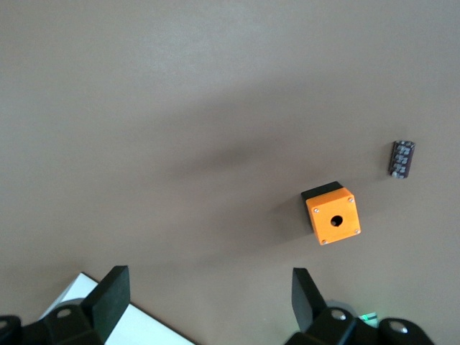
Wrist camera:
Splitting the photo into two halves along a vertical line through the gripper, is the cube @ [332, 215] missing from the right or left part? Left.
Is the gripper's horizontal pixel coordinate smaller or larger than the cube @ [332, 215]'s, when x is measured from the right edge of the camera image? Larger.
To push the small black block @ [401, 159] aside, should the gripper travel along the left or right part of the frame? Right.
